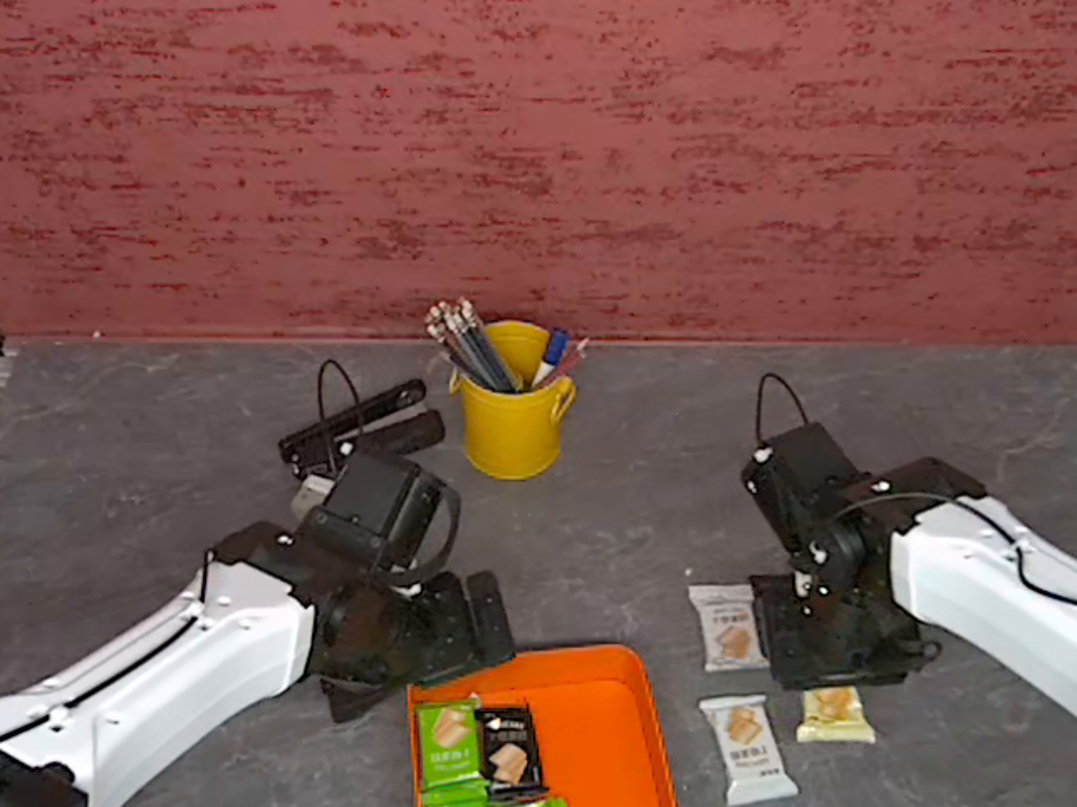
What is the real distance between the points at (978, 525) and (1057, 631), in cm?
8.4
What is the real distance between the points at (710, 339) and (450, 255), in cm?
29.2
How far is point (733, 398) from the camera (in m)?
1.205
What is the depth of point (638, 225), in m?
1.151
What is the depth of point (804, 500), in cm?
74.2
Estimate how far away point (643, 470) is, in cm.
114.3
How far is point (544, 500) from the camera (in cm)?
111.7
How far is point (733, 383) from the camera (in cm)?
121.3
